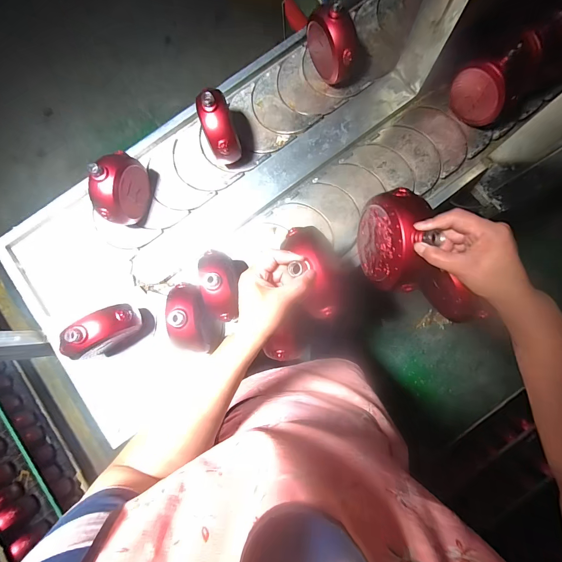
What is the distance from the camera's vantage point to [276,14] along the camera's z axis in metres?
1.300

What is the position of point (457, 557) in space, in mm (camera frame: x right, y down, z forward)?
(110, 172, 186)

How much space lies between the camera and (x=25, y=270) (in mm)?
684

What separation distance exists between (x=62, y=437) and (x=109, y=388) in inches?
32.72

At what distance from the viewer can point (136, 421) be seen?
0.682m

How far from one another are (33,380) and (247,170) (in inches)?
48.90

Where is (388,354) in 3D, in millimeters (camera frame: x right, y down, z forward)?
(463, 316, 1283)

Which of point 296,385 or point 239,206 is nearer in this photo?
point 296,385

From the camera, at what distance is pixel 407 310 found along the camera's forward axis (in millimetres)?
1275

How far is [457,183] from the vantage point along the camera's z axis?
0.649m

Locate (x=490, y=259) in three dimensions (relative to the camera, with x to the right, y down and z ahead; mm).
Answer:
(221, -23, 315)

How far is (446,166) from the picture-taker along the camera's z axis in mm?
657

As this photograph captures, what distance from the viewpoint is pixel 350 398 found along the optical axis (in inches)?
21.89

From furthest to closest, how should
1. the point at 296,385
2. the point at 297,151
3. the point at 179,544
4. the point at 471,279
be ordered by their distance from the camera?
the point at 297,151 → the point at 296,385 → the point at 471,279 → the point at 179,544

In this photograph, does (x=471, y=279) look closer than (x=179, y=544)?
No

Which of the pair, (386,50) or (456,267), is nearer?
(456,267)

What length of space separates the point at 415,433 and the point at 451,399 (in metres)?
0.205

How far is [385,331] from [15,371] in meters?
1.486

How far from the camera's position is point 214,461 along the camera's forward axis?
262 mm

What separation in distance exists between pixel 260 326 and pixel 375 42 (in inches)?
29.65

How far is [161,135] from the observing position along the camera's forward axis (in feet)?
2.308

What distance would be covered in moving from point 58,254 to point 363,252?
2.343 feet

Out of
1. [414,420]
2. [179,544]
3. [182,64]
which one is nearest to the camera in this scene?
[179,544]
